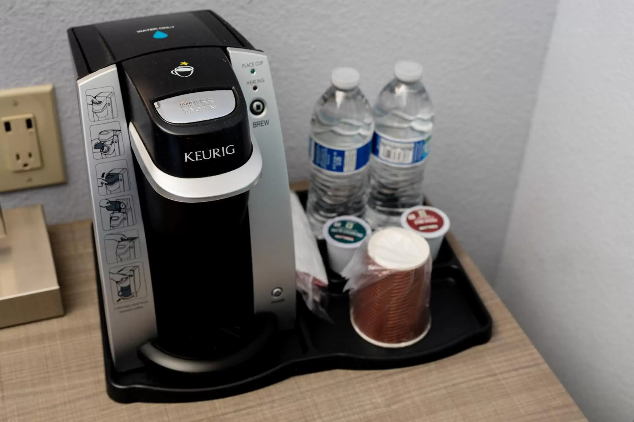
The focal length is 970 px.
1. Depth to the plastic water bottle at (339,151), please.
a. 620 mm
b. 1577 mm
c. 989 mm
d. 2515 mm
c
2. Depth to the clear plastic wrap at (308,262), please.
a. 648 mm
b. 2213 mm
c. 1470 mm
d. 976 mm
d
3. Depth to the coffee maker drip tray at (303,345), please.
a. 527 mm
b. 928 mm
b
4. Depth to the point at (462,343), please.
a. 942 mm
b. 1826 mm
a
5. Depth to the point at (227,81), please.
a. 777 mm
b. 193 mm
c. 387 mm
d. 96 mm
a
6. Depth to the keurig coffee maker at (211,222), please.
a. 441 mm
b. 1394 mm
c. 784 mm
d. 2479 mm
c
